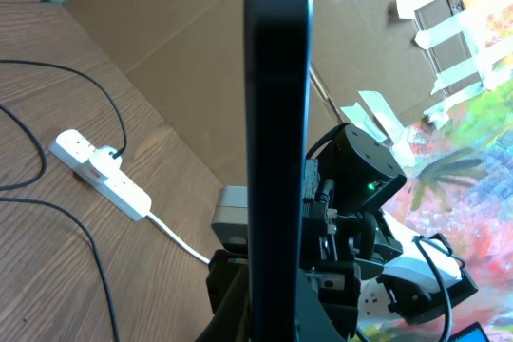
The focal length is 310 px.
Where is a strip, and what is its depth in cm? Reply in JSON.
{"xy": [512, 43], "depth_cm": 85.0}
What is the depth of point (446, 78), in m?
0.891
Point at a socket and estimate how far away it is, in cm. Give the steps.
Position in the image: (71, 147)
Opposite edges: (58, 136), (147, 214)
Span in pixels = sqrt((147 - 58)^2 + (214 - 136)^2) = 118 px
True span ≈ 20.6 cm
Depth = focal length * true span / span in pixels = 310 * 20.6 / 118 = 54.1 cm
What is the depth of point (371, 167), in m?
0.224
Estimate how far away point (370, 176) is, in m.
0.229
